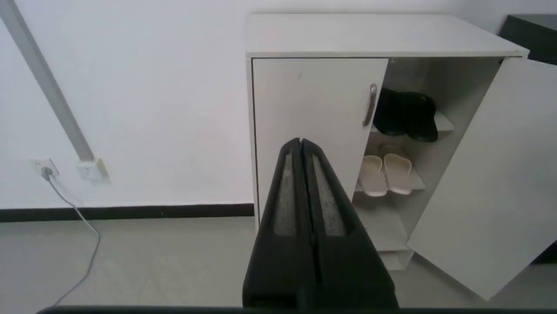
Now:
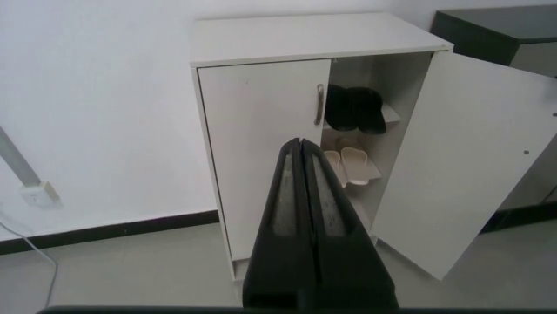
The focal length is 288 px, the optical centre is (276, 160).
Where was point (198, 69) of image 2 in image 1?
[253, 59]
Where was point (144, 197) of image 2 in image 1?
[183, 183]
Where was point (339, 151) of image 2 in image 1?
[382, 157]
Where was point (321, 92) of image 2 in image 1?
[374, 92]
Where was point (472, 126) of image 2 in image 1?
[541, 142]
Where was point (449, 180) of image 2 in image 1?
[505, 200]
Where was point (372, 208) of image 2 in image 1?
[412, 220]
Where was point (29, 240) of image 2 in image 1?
[78, 210]
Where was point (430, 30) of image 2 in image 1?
[500, 35]
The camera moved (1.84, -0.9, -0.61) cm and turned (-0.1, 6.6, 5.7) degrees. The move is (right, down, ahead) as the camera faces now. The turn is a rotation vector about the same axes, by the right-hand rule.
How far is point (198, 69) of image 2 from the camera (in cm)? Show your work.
In image 1: (253, 59)
Lens distortion: small
Corrected for the turn = (253, 59) rotated by (0.1, -6.6, -5.7) degrees = (209, 61)
Parallax in x = 209 - 198 = 11 px
Pixels from centre = 209 - 276 = -67 px
Depth = (focal length * move right - pixels from centre * move ahead) / parallax = (288 * 1.84 - (-67) * (-0.61)) / 11 = (529.92 - 40.87) / 11 = 489.05 / 11 = 44.5 cm
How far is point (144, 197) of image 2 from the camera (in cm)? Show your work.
In image 1: (183, 183)
Lens distortion: small
Corrected for the turn = (183, 183) rotated by (0.1, -6.6, -5.7) degrees = (148, 195)
Parallax in x = 148 - 144 = 4 px, too small to triangulate
Estimated depth ~ 95.9 cm
